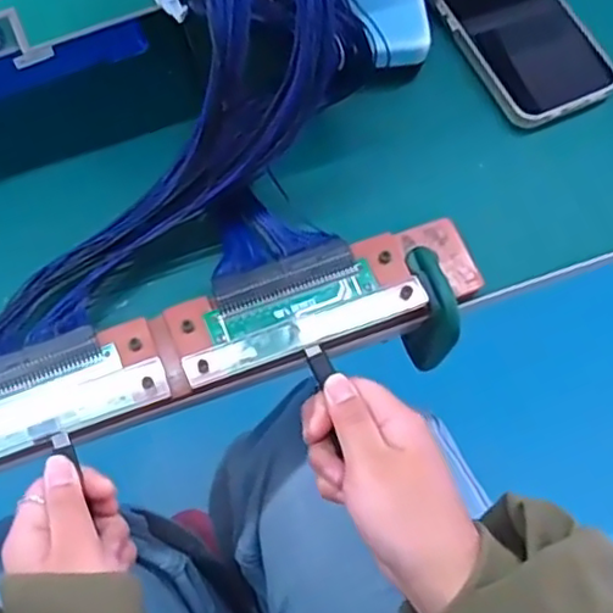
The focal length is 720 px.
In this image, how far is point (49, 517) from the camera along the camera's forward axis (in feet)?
1.111

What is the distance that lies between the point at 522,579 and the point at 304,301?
0.574ft

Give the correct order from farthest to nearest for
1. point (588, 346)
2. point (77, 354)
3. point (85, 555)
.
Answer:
point (588, 346) → point (77, 354) → point (85, 555)

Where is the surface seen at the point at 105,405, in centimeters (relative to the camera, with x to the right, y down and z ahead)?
(-10.8, 5.3, 37.4)

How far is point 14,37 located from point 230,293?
17.7 centimetres

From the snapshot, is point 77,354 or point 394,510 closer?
point 394,510

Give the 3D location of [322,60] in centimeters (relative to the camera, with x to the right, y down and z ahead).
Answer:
(0.6, -11.9, 35.4)

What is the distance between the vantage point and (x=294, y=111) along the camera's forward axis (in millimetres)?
369

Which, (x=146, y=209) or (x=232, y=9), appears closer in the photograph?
(x=232, y=9)

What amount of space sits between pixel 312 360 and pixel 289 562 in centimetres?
20.5

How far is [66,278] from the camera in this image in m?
0.391

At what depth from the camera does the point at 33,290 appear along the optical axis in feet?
1.277

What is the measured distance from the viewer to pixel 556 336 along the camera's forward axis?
6.718ft

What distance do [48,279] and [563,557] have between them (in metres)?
0.291

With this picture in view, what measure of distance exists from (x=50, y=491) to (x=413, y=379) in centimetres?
184.3

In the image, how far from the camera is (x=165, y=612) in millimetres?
526

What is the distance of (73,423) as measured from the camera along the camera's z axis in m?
0.369

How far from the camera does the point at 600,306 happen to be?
6.444 ft

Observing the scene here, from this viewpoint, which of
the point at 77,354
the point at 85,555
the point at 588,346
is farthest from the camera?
the point at 588,346

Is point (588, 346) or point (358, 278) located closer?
point (358, 278)

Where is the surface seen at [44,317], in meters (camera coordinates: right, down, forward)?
(-0.146, 0.006, 0.385)

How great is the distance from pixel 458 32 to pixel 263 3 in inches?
6.74

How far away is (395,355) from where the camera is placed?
2045mm
